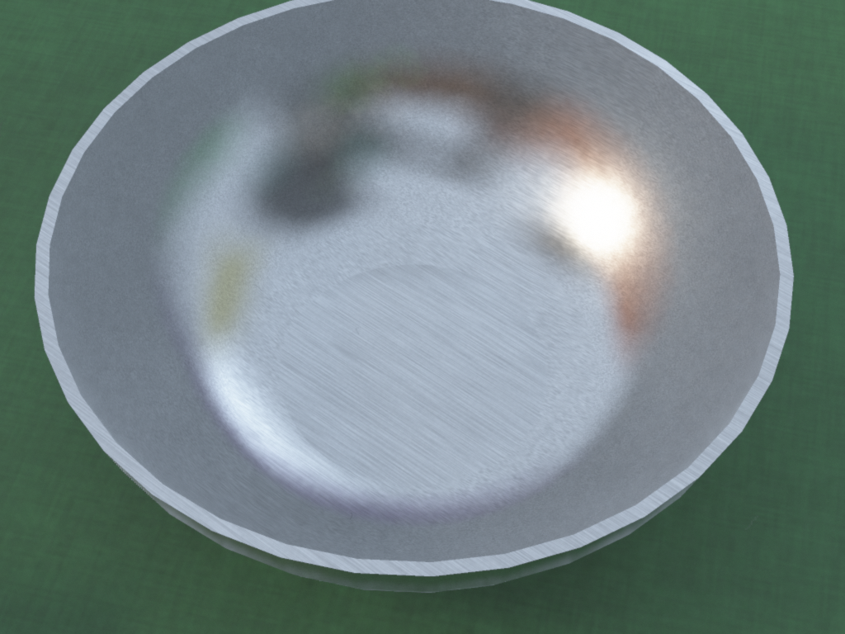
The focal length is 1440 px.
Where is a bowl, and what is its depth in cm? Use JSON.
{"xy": [413, 287], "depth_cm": 38.6}
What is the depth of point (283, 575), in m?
0.340
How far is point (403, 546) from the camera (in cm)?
33.0
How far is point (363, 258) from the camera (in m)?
0.391
